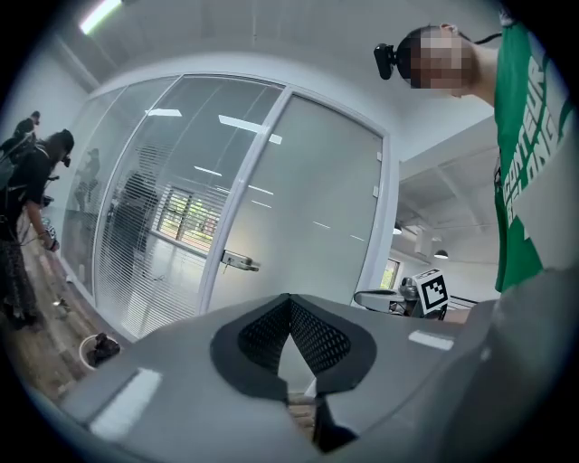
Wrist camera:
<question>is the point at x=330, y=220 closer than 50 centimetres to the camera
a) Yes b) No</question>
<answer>b)</answer>
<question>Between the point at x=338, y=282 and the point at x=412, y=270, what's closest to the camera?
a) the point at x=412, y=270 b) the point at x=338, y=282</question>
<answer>b)</answer>
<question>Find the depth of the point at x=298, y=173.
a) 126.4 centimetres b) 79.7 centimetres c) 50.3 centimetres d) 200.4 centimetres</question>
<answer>b)</answer>
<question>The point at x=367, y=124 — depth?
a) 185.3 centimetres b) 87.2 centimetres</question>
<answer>b)</answer>
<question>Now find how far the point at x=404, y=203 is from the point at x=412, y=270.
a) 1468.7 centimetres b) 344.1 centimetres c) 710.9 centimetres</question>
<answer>b)</answer>
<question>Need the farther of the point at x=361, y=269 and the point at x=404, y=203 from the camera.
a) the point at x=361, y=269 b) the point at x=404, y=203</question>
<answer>b)</answer>
